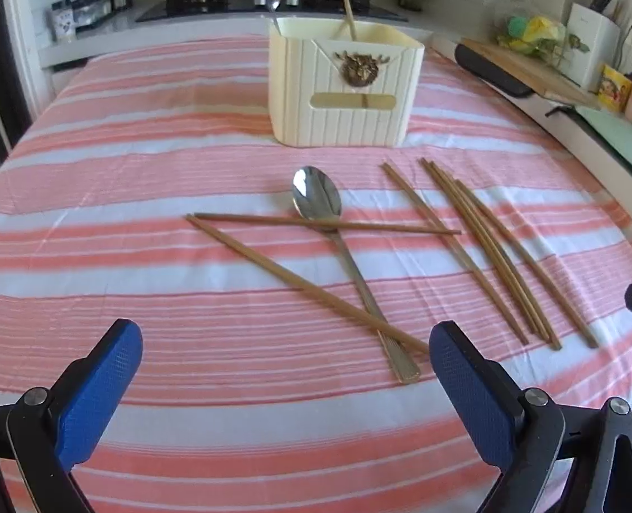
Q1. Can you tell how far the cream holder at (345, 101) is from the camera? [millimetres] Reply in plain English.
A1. The z-distance from the camera to the cream holder at (345, 101) is 334 millimetres.

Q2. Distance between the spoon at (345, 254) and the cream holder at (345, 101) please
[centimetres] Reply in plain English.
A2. The distance of the spoon at (345, 254) from the cream holder at (345, 101) is about 17.3 centimetres.

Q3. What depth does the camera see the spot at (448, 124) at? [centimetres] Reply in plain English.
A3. From the lens, the spot at (448, 124) is about 44.9 centimetres away.

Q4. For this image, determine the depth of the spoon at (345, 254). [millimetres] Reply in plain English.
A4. The camera is separated from the spoon at (345, 254) by 267 millimetres.

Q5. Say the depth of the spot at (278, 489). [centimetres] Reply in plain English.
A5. Measured from the camera, the spot at (278, 489) is 15.2 centimetres away.

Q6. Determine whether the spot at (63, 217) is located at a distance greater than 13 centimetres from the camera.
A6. Yes.

